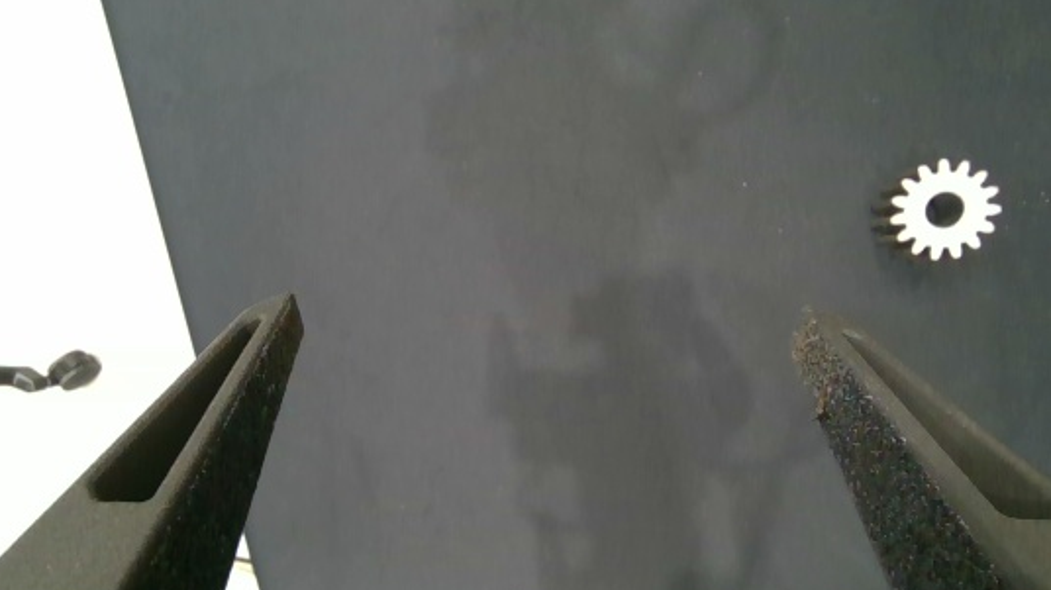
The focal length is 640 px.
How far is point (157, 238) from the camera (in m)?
0.379
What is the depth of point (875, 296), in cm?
30.3
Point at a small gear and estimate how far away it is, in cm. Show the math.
Location: (932, 236)
Edge pixels: (917, 174), (975, 248)
Size in pixels = sqrt((975 - 917)^2 + (248 - 174)^2) = 94 px
Real size ≈ 4.1 cm
Distance from the camera = focal length * real size / size in pixels = 640 * 4.1 / 94 = 27.9 cm
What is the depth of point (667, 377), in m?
0.330
